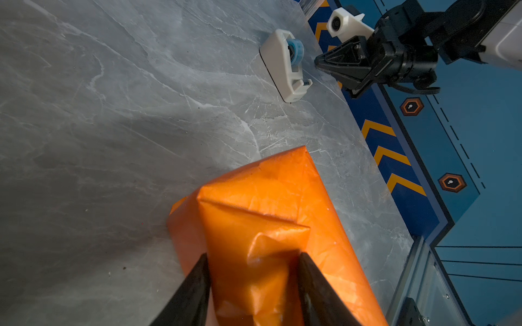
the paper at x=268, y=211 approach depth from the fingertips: 1.0 centimetres
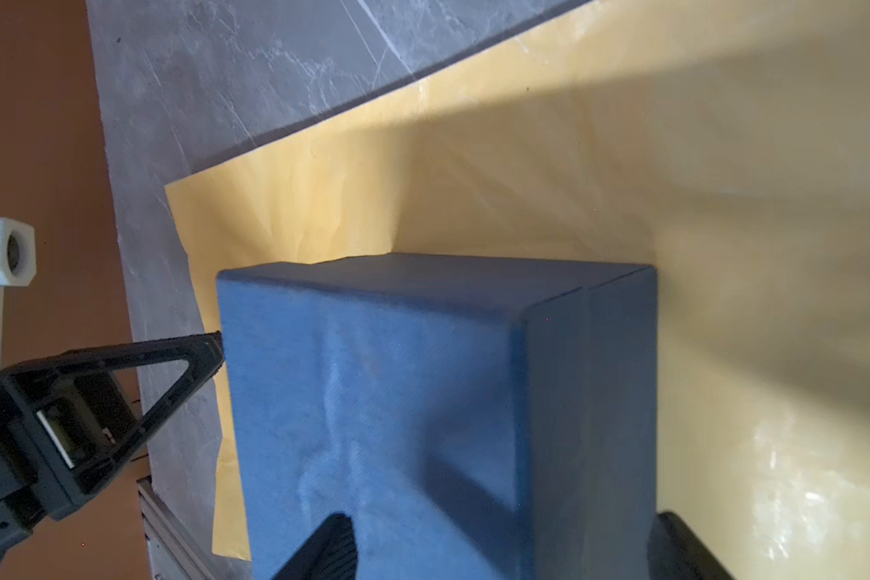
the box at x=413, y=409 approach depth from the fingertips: 1.8 centimetres
